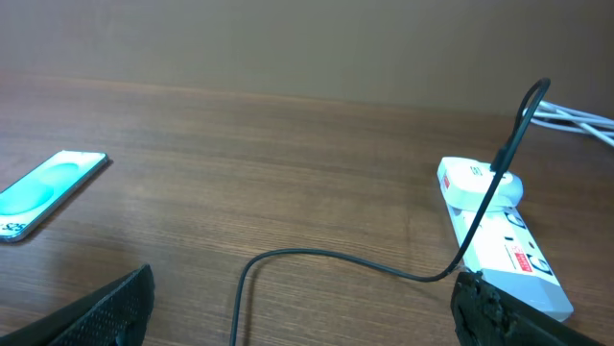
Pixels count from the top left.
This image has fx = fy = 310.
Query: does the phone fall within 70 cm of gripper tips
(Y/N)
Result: Y
